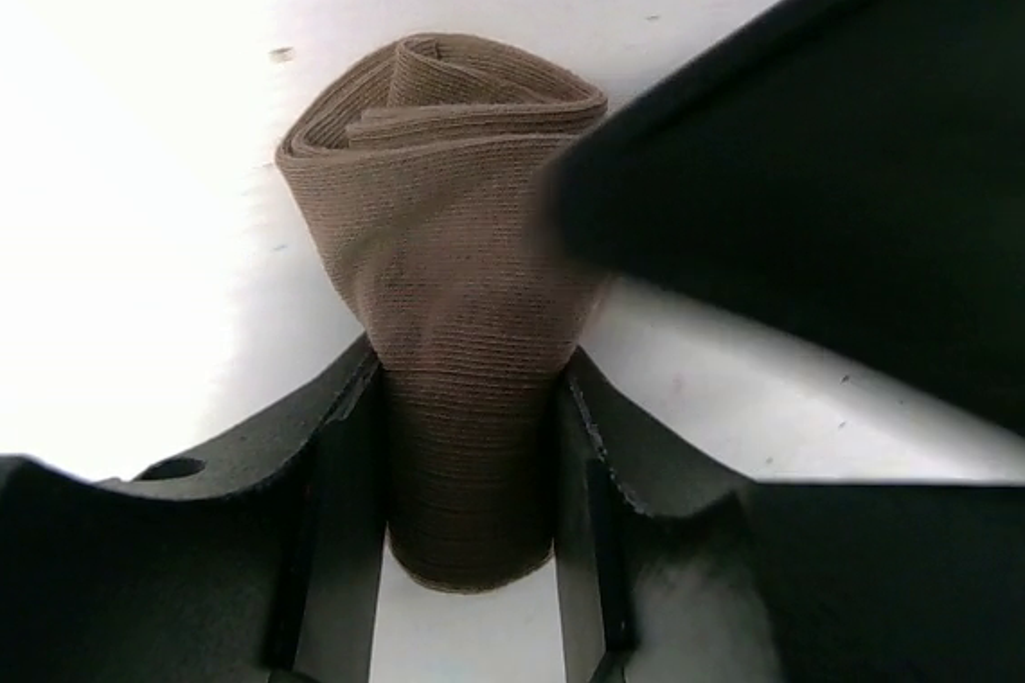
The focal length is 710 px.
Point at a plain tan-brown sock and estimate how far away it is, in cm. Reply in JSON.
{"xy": [412, 160], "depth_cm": 11.3}
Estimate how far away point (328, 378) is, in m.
0.111
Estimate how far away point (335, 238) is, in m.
0.122
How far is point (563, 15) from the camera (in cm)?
15.9
